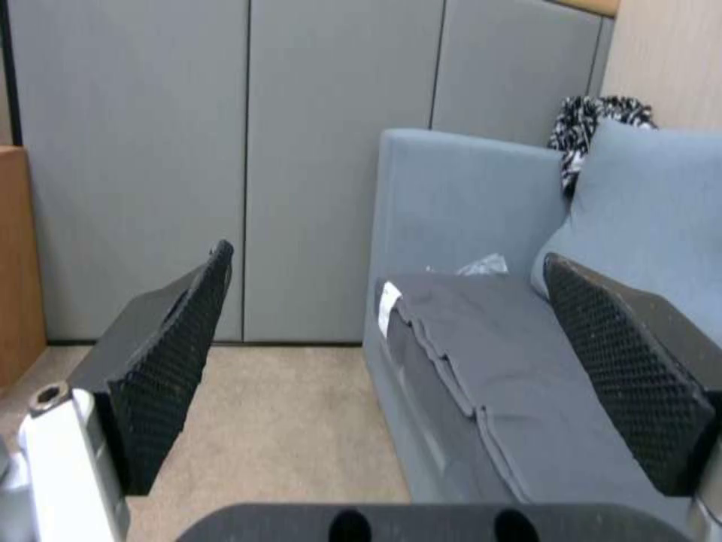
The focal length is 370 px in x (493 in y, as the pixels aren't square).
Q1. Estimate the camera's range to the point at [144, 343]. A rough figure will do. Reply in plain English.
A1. The camera sees the point at [144, 343] at a depth of 3 in.

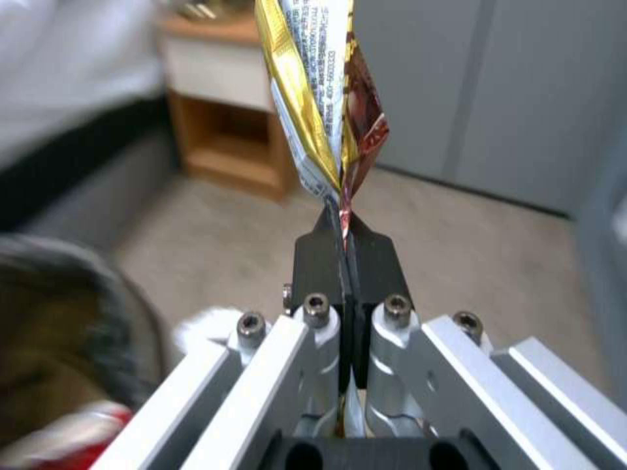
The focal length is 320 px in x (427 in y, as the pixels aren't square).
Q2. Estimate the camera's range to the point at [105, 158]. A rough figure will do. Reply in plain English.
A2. The camera sees the point at [105, 158] at a depth of 36 in.

